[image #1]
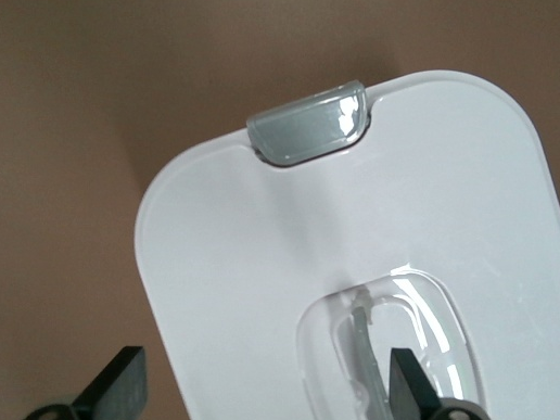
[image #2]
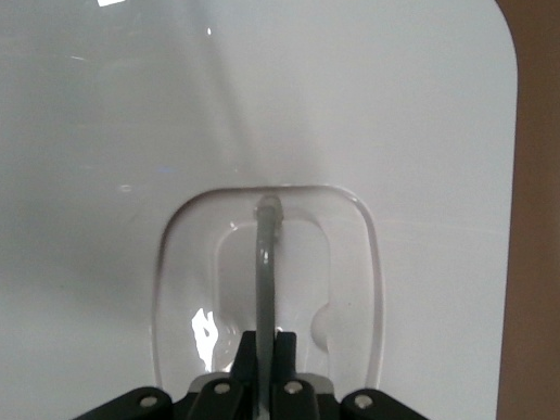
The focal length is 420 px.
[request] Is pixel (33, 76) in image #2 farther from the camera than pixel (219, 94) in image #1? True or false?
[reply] false
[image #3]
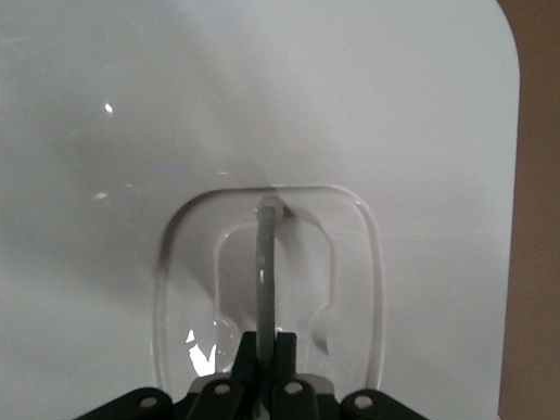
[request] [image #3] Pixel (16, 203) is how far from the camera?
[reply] 15.3 cm
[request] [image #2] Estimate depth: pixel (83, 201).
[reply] 15.7 cm
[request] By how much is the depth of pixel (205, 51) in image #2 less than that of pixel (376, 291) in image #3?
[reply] 3.0 cm
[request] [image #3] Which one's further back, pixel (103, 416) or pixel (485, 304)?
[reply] pixel (485, 304)
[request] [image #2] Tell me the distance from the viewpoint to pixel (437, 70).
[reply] 17.3 cm
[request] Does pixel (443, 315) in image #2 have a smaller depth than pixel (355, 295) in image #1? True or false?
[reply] true
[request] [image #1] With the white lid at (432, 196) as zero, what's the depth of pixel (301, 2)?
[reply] 14.4 cm
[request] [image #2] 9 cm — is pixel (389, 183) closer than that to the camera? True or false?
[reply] false
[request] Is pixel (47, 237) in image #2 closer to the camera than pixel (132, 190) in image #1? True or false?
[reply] true
